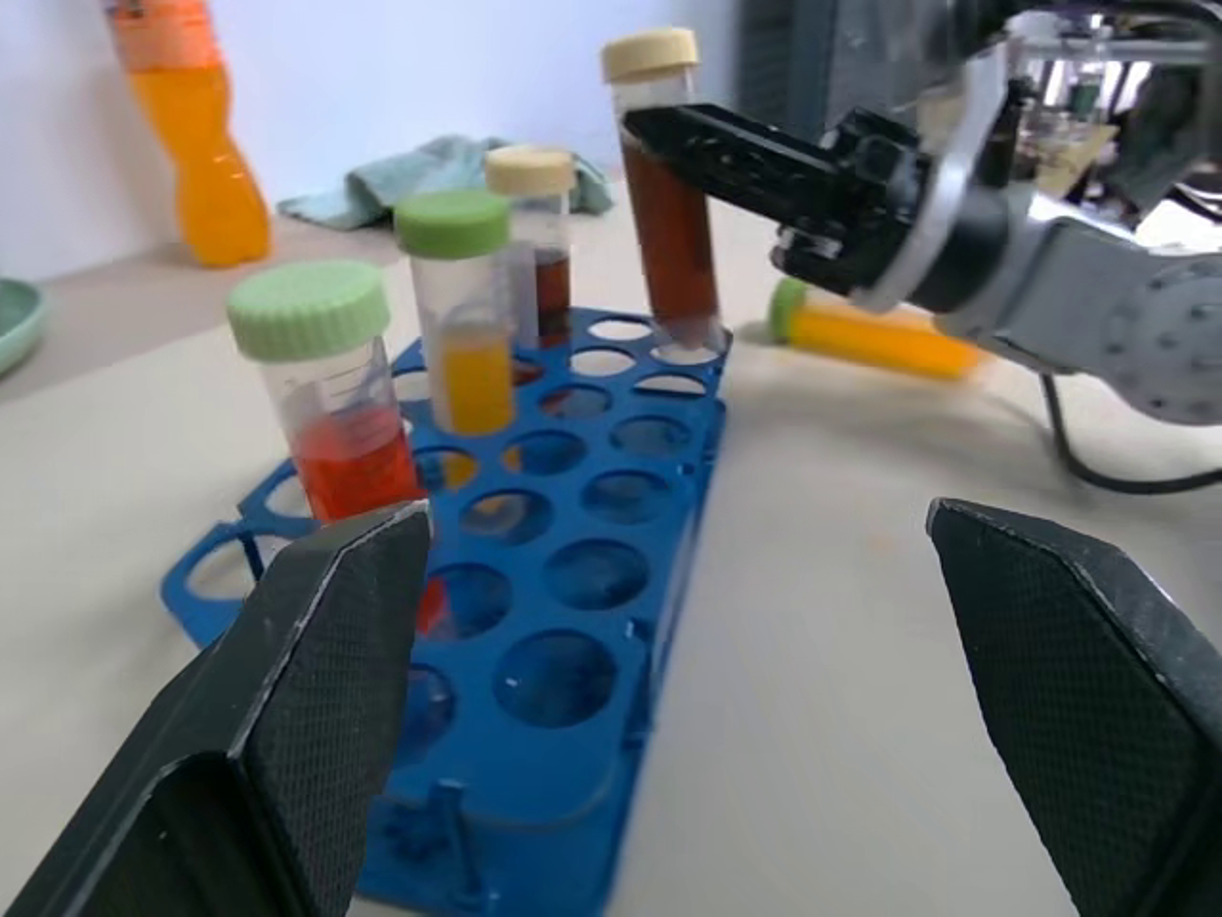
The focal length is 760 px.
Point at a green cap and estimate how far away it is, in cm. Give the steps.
Pixel: (308, 310)
Opposite edges: (229, 323), (383, 298)
Size in pixels = √((383 - 229)² + (323 - 298)²) = 156 px
Physical size ≈ 3.4 cm
Distance from the camera = focal length · physical size / size in pixels = 760 · 3.4 / 156 = 16.6 cm
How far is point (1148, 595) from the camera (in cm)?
6.9
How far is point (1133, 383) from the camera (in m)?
0.269
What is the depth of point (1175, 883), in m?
0.062
